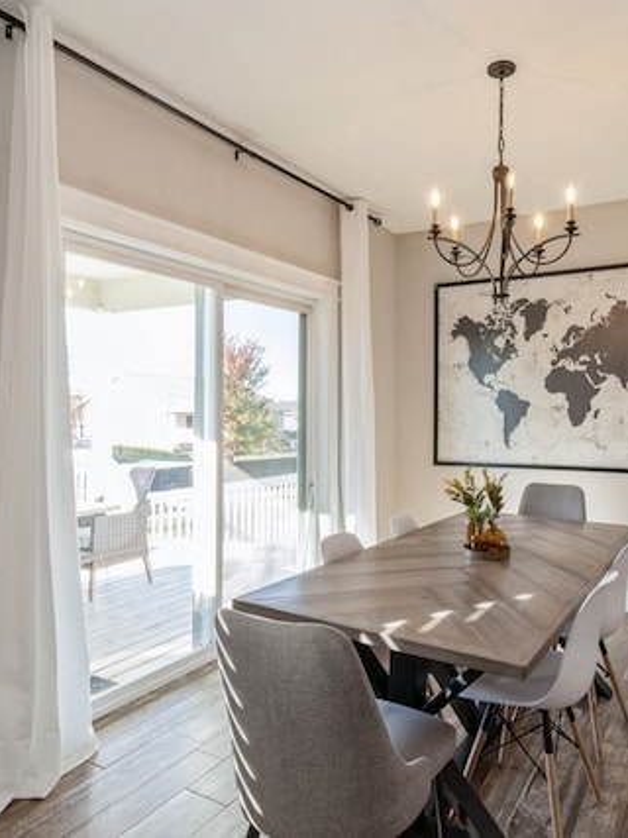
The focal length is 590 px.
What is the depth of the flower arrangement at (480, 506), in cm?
240.8
